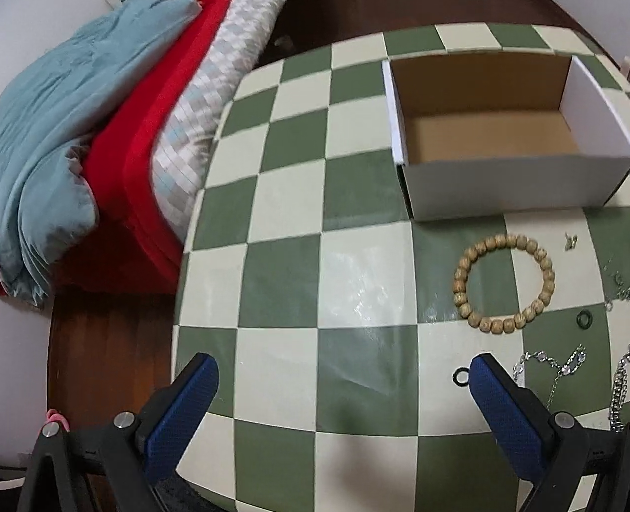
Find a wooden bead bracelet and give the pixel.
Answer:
(504,284)

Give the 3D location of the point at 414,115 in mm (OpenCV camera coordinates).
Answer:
(93, -137, 261)

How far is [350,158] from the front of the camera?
0.27 meters

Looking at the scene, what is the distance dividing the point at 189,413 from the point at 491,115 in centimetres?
31.5

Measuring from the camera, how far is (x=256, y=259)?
27.2cm

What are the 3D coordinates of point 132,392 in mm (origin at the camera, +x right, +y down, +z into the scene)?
(-674, 478, 877)

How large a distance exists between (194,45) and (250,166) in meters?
0.44

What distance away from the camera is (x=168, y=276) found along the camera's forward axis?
523 millimetres

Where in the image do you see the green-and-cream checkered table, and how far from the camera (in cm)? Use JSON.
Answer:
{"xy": [290, 277], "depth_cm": 25.2}

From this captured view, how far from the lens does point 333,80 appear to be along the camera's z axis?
1.085ft

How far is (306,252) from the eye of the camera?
0.26m

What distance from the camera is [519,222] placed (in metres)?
0.19

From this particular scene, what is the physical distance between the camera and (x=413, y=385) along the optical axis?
0.19 m

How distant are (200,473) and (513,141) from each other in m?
0.42

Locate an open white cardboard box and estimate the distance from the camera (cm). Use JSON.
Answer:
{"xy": [514, 178], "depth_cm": 16.1}

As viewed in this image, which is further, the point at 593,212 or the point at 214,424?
the point at 214,424

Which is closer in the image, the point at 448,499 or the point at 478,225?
the point at 448,499

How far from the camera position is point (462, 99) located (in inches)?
9.10

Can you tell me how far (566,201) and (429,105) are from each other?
15.1cm
